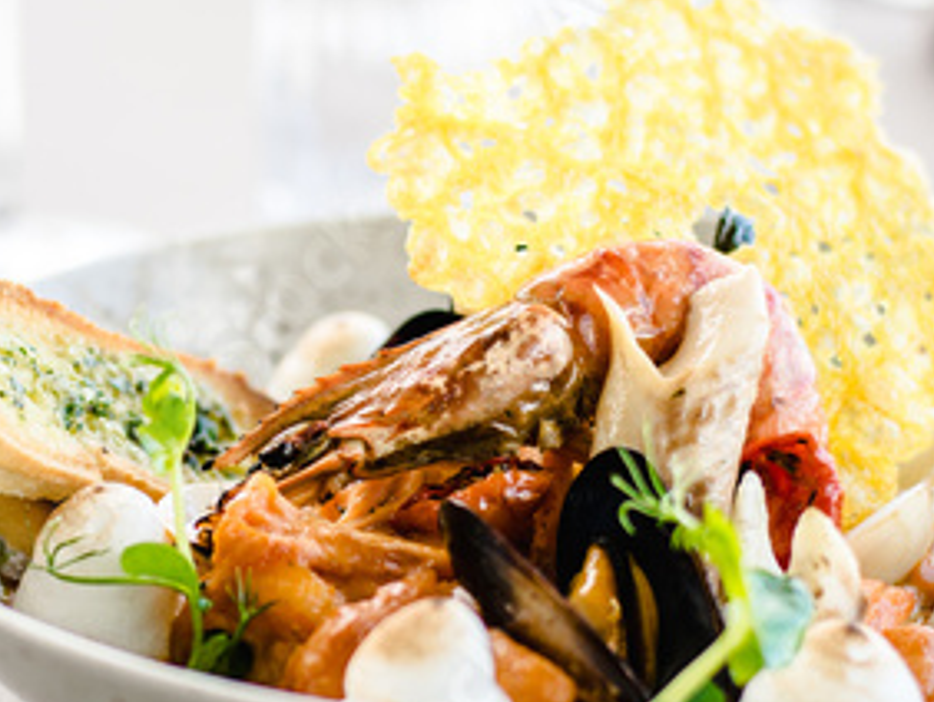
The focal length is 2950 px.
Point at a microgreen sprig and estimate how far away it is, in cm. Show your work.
Position in the image: (177, 554)
Edge pixels: (144, 359), (190, 667)
Size in the image = √((190 - 144)² + (667 - 359)²) = 311 px
Physical size ≈ 5.8 cm
Distance from the camera = focal length × physical size / size in the image = 2950 × 5.8 / 311 = 55.0 cm
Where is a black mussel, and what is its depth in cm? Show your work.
Position in the image: (634, 574)
Edge pixels: (577, 475), (687, 663)
Size in the image = √((687 - 577)² + (663 - 475)²) = 218 px
Physical size ≈ 3.8 cm
Distance from the camera = focal length × physical size / size in the image = 2950 × 3.8 / 218 = 51.4 cm
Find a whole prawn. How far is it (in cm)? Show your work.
Position in the image: (544, 382)
Edge pixels: (220, 461), (809, 362)
Size in the image = √((809 - 220)² + (461 - 362)²) = 597 px
Physical size ≈ 11.2 cm
Distance from the camera = focal length × physical size / size in the image = 2950 × 11.2 / 597 = 55.3 cm
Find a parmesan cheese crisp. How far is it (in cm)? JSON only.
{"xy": [697, 157], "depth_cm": 62.7}
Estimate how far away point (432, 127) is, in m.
0.616
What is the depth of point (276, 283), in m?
0.704
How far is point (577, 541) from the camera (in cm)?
52.9
